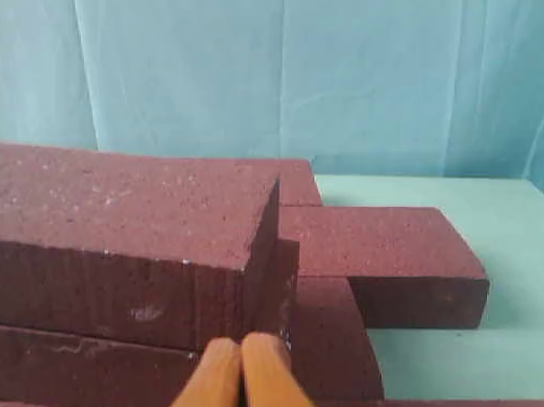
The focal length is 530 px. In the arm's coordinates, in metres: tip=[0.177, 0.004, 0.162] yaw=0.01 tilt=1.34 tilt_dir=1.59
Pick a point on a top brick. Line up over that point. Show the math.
Top brick: pixel (86, 199)
Where the gripper would land: below the image
Offset right in the image ≈ -0.081 m
Offset up in the image ≈ 0.160 m
Image right, in the arm's axes = (cos(yaw), sin(yaw)) = (cos(0.01), sin(0.01)) = (1.000, 0.010)
Image up, in the arm's axes = (-sin(yaw), cos(yaw)) = (-0.010, 1.000)
Move = offset right × image right + offset up × image up = -0.081 × (1.000, 0.010) + 0.160 × (-0.010, 1.000) = (-0.083, 0.159) m
New position = tip + move = (0.177, 0.004) + (-0.083, 0.159) = (0.094, 0.163) m
Distance to move = √((-0.083)² + 0.159²) = 0.179 m
Lined up to begin with (within 0.02 m)? 0.179 ≥ 0.02, so no
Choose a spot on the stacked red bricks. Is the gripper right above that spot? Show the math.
Stacked red bricks: pixel (32, 361)
Where the gripper would land: below the image
Offset right in the image ≈ -0.107 m
Offset up in the image ≈ 0.111 m
Image right, in the arm's axes = (cos(yaw), sin(yaw)) = (cos(0.01), sin(0.01)) = (1.000, 0.010)
Image up, in the arm's axes = (-sin(yaw), cos(yaw)) = (-0.010, 1.000)
Move = offset right × image right + offset up × image up = -0.107 × (1.000, 0.010) + 0.111 × (-0.010, 1.000) = (-0.108, 0.110) m
New position = tip + move = (0.177, 0.004) + (-0.108, 0.110) = (0.069, 0.114) m
Distance to move = √((-0.108)² + 0.110²) = 0.154 m
Lined up (within 0.02 m)? 0.154 ≥ 0.02, so no
